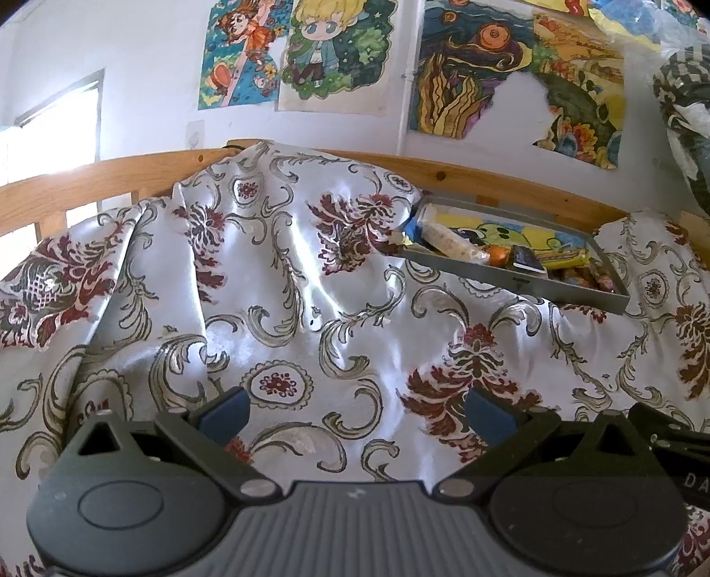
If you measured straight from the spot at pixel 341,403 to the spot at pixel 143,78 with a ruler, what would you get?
about 110.3 centimeters
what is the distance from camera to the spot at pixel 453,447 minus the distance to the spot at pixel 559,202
about -36.6 centimeters
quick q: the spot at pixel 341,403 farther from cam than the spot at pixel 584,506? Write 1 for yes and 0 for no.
1
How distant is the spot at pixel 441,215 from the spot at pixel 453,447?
about 48.0 centimeters
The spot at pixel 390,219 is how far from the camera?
about 51.3 centimeters
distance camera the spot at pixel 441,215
about 63.8 centimeters
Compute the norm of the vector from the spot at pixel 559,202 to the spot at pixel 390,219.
about 41.1 centimeters
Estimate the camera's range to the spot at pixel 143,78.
about 74.6 centimeters
